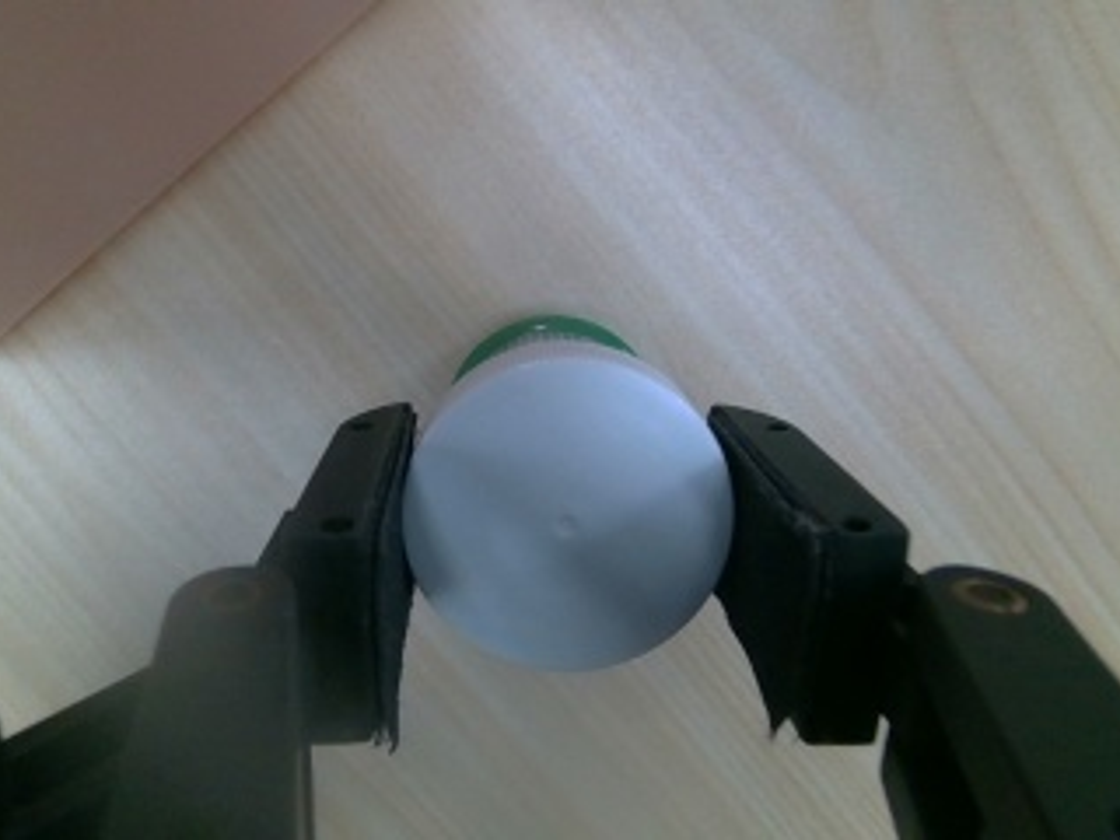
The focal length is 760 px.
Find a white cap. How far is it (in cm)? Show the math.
Position in the image: (568, 481)
Endpoints: (414, 455), (722, 558)
Apparent size = √((722 − 414)² + (558 − 455)²) = 325 px
Physical size ≈ 3.7 cm
Distance = focal length × physical size ÷ apparent size = 760 × 3.7 ÷ 325 = 8.7 cm
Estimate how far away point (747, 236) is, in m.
0.14
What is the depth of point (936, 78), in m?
0.14
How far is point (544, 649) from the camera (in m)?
0.09
